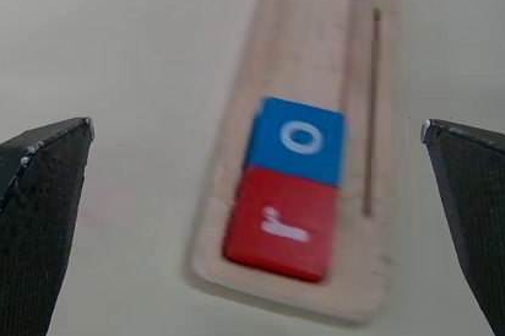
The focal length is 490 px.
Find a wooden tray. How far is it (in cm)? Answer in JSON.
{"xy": [321, 43], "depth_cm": 20.3}
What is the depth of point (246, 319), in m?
0.138
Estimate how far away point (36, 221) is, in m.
0.074
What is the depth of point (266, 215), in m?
0.148
